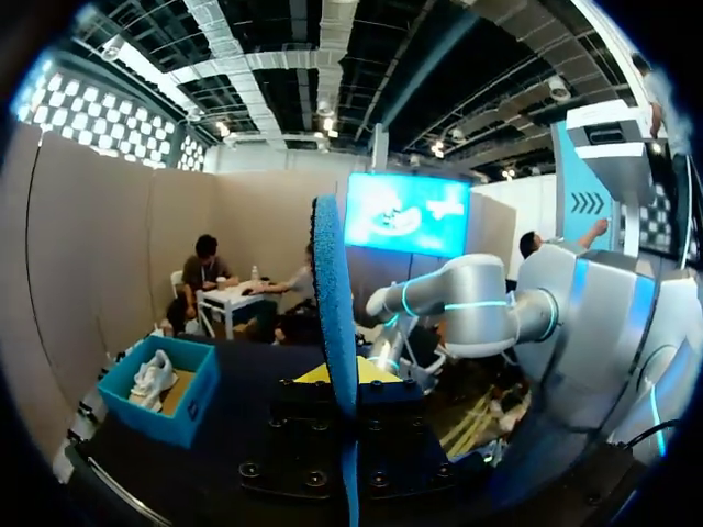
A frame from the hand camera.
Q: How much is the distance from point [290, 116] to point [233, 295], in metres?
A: About 5.64m, straight-line.
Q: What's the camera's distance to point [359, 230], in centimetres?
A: Approximately 200cm.
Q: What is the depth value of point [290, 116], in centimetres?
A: Depth: 523cm.
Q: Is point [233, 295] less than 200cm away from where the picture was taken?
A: Yes.
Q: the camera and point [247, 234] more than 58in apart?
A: Yes.
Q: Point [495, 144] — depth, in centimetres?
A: I'd estimate 449cm.
